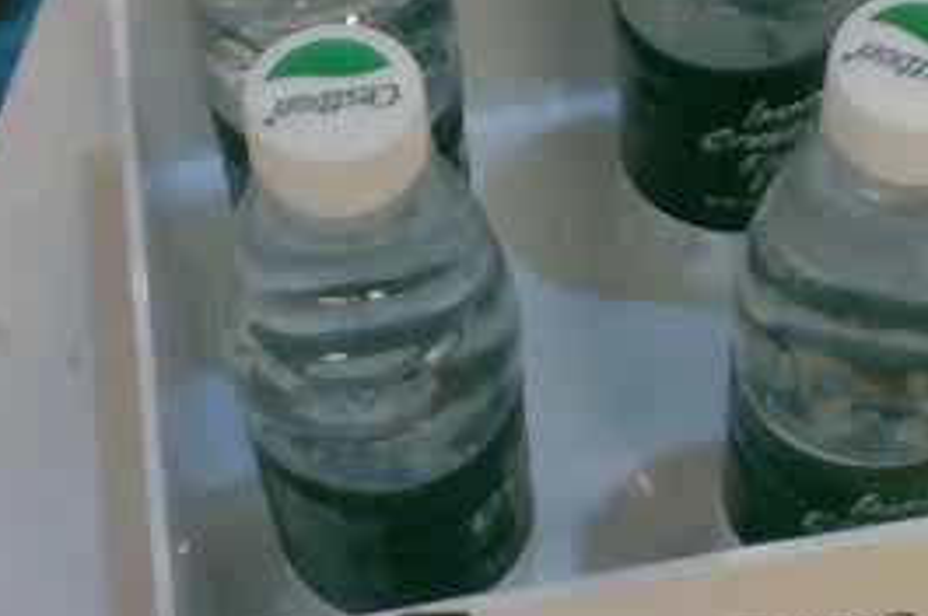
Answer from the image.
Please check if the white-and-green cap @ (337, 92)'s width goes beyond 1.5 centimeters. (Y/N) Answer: Y
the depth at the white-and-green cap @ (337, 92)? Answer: ~14.5 inches
